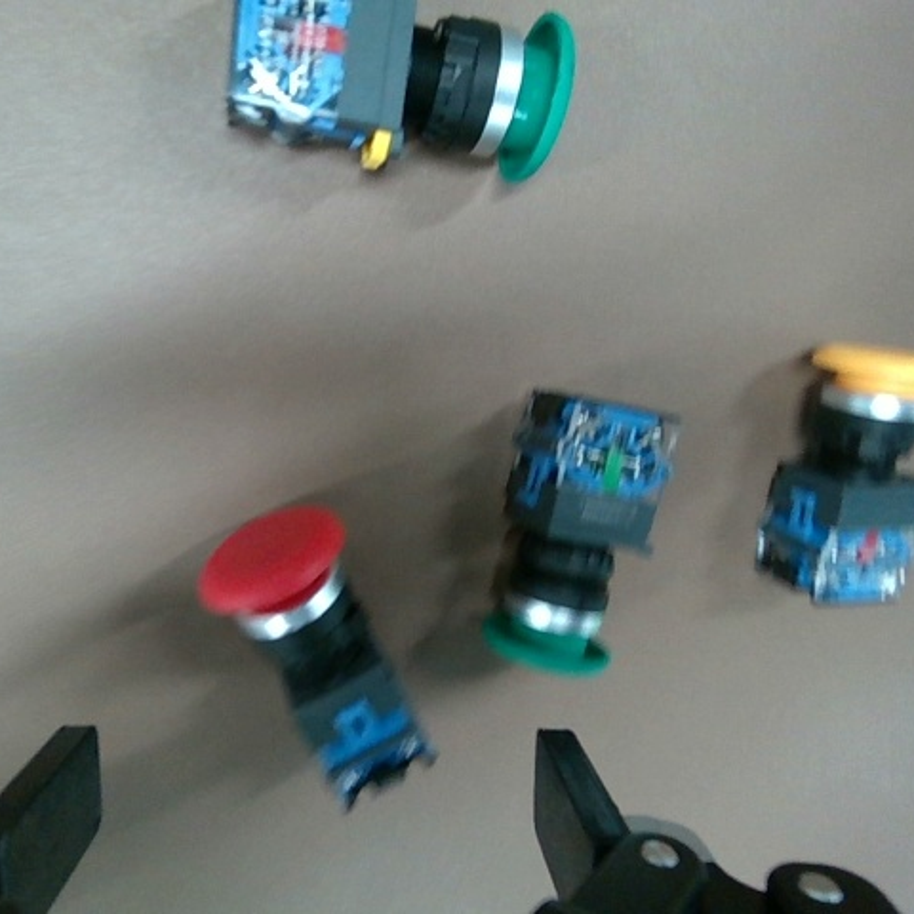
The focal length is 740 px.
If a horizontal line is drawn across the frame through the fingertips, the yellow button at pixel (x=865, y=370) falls above it.
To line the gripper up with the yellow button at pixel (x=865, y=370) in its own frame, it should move 16.5 cm right and 8.6 cm up.
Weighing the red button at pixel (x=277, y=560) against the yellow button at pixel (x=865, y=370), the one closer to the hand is the red button.
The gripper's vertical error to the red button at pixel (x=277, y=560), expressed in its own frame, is 3.7 cm up.
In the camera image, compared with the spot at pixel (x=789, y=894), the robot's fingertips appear higher.
